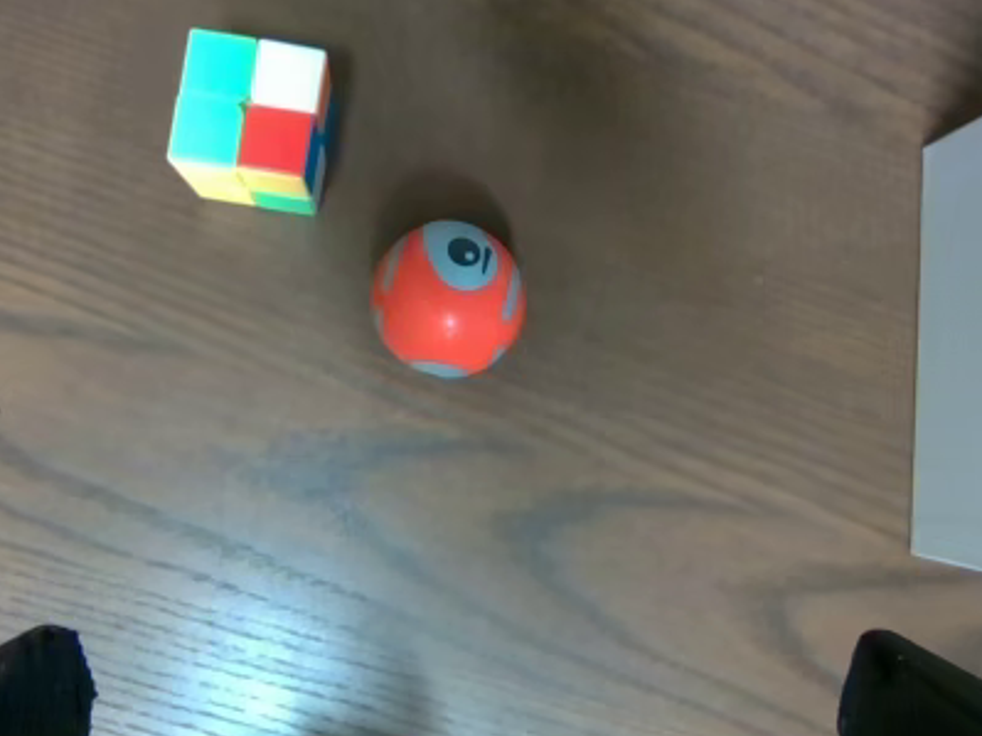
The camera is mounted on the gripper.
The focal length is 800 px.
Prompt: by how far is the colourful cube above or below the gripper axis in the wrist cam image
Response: It's 2.7 cm up.

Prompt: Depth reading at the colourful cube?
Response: 28.5 cm.

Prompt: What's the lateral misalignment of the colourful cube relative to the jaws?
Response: Roughly 7.4 cm to the left.

